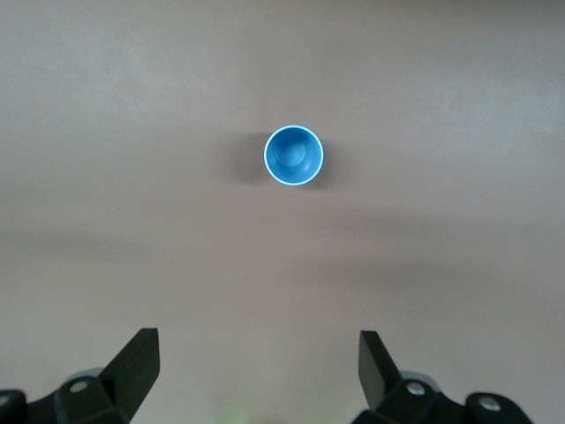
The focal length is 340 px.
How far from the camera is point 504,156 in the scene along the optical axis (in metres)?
0.564

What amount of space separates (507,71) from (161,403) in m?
0.846

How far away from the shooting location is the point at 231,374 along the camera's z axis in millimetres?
647

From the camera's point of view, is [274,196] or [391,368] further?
[274,196]

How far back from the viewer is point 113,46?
0.511 meters

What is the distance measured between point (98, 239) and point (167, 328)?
0.199 metres

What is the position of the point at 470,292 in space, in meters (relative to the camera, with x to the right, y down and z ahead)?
(0.340, 0.145, 0.620)

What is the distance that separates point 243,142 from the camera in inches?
21.63

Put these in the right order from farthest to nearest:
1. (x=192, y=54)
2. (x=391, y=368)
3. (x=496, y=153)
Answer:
(x=496, y=153) > (x=192, y=54) > (x=391, y=368)

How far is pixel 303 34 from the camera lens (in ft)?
1.685

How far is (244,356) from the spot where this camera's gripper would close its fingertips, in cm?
52.3

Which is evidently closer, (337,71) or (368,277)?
(337,71)

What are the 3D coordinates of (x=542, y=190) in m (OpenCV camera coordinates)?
(0.441, -0.039, 0.578)

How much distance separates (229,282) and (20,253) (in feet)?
1.187

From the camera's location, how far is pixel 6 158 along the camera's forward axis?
21.46 inches

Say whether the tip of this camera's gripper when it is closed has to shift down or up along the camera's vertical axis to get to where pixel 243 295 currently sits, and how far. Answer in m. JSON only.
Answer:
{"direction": "down", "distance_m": 0.087}

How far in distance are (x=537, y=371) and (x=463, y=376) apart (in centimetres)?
14.4

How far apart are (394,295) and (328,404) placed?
25.8cm

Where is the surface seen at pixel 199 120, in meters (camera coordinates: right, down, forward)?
(-0.136, -0.147, 0.540)

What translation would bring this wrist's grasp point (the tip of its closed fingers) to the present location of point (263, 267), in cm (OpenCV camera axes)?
(-2.6, 3.4, 43.5)

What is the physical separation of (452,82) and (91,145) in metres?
0.583

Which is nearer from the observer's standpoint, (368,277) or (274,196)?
(274,196)

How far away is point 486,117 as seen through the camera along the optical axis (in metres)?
0.548

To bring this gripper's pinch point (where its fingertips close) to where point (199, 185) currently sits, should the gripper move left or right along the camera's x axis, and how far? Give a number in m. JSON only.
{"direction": "left", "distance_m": 0.129}

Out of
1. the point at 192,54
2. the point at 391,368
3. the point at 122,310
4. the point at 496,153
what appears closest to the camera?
the point at 391,368

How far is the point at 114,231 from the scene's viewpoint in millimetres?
578

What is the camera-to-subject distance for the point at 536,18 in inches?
20.31
